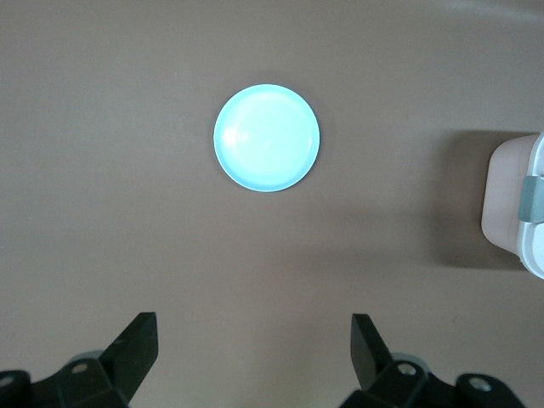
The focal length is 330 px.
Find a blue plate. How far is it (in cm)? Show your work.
Location: (267, 129)
Endpoints: (266, 84), (266, 191)
Span in pixels = 191 - 84 = 107 px
True span: about 18.6 cm
Depth = focal length * true span / span in pixels = 330 * 18.6 / 107 = 57.4 cm
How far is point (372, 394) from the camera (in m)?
0.088
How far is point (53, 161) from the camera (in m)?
0.603
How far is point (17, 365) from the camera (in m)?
0.655
